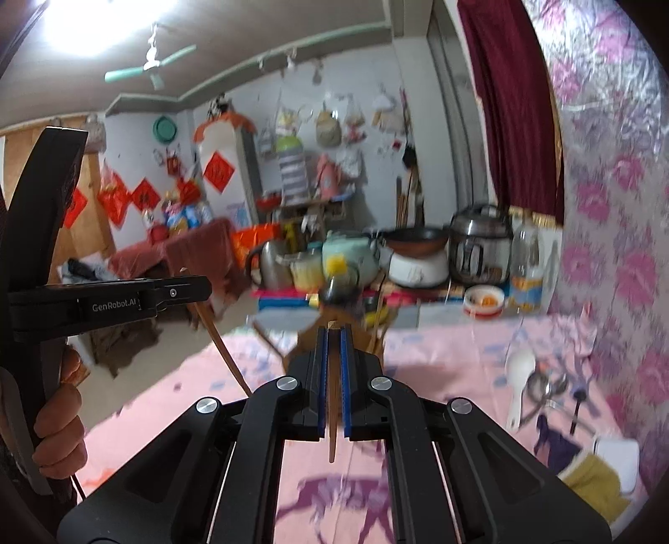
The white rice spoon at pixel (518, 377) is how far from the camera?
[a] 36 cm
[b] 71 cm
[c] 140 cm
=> a
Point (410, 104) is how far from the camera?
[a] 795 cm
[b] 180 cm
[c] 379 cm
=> b
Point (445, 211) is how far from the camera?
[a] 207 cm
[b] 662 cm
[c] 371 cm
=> a
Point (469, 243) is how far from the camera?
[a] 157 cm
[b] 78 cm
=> b
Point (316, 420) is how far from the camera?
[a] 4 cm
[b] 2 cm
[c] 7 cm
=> c
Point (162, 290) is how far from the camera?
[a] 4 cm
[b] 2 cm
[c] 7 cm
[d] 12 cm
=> d
